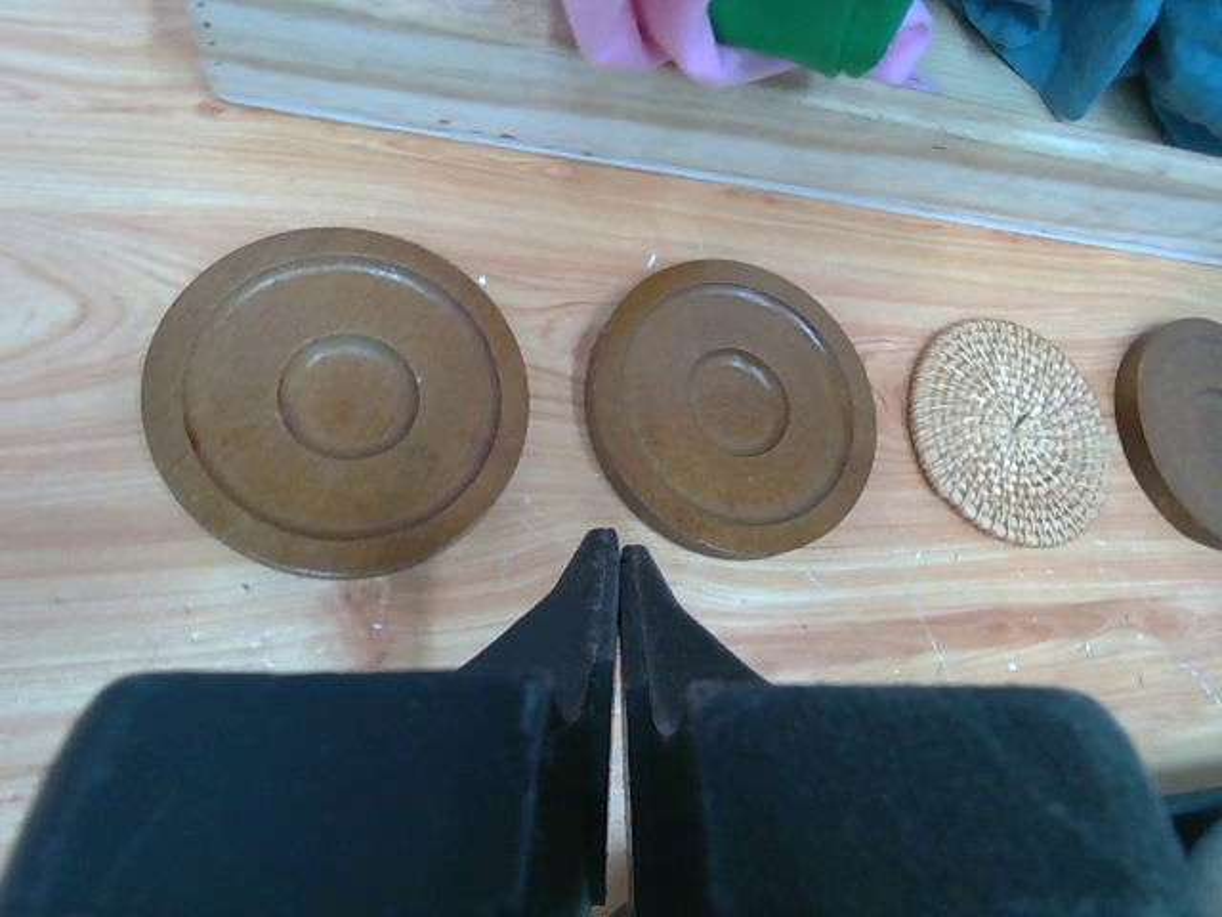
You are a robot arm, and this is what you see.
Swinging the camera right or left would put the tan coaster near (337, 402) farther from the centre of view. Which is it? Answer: right
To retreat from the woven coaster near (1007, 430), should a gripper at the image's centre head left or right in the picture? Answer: left
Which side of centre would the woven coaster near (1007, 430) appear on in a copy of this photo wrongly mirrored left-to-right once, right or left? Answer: left
